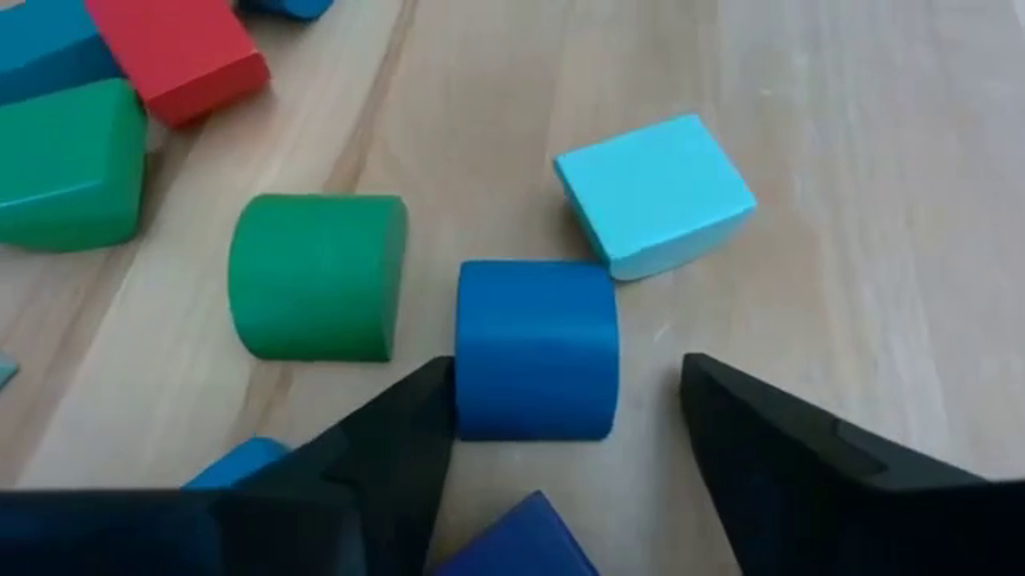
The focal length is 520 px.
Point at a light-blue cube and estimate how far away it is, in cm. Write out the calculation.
Location: (655, 191)
Endpoints: (628, 132), (692, 259)
Size in the image = sqrt((692 - 628)^2 + (259 - 132)^2) = 142 px
True size ≈ 3.2 cm
Distance = focal length * true size / size in the image = 520 * 3.2 / 142 = 11.7 cm
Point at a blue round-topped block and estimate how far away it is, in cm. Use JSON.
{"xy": [537, 348], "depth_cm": 9.2}
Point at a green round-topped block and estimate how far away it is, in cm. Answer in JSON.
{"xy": [314, 296], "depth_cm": 10.1}
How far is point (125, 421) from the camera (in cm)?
10.4
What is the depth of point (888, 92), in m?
0.15
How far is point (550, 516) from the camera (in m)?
0.09
